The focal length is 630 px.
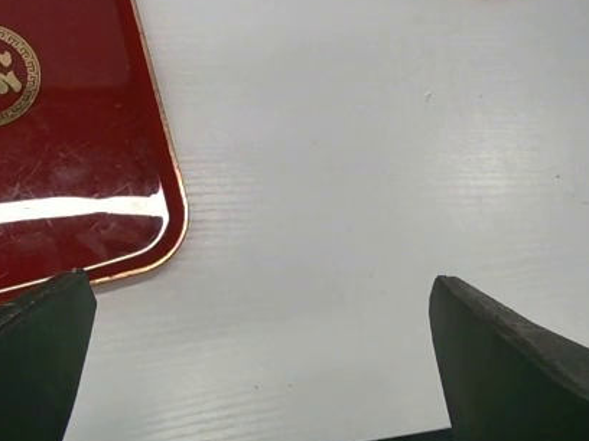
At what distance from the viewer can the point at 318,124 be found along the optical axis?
0.360 meters

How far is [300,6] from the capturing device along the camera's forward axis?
367mm

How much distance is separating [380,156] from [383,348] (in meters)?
0.110

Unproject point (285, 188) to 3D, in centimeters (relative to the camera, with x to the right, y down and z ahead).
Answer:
(-0.5, -1.8, 34.9)

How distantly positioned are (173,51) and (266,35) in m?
0.054

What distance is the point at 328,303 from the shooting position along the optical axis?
1.140 feet

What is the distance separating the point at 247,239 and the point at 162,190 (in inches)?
2.07

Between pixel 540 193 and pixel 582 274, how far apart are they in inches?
2.23

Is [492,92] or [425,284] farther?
[492,92]

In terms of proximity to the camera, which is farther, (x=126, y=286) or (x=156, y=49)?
(x=156, y=49)

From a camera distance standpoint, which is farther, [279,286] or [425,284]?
[425,284]

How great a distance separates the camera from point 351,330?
0.348 metres

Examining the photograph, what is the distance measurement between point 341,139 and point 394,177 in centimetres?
3.9

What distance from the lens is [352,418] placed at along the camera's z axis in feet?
1.123

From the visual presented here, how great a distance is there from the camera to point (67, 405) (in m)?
0.131

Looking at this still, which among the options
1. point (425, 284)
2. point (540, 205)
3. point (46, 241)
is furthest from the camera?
point (540, 205)

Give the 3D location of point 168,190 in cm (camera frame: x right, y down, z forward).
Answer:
(-6.7, -1.6, 32.9)

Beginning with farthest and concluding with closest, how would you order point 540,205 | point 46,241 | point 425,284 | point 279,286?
point 540,205, point 425,284, point 279,286, point 46,241

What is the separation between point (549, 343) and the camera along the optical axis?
99mm

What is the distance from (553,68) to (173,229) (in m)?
0.266

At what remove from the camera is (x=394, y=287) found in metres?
0.358

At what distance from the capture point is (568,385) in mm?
82

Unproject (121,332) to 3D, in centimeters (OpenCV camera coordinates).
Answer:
(-8.8, 5.7, 31.7)
